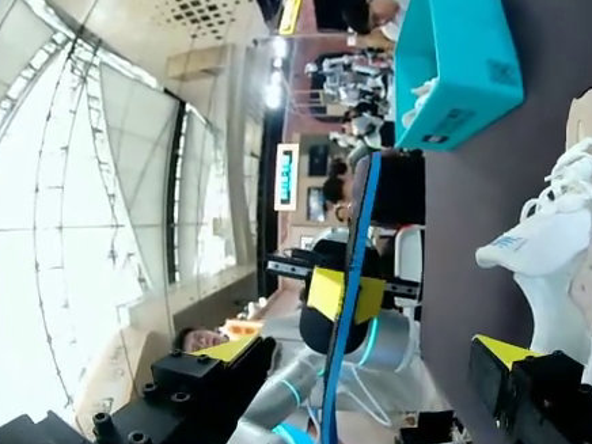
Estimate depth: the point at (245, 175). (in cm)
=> 717
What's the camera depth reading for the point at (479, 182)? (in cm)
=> 46
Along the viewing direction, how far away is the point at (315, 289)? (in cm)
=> 18
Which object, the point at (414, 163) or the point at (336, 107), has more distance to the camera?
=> point at (336, 107)
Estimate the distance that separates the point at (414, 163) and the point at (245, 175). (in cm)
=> 586
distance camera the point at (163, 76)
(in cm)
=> 571
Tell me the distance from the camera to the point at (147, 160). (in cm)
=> 548
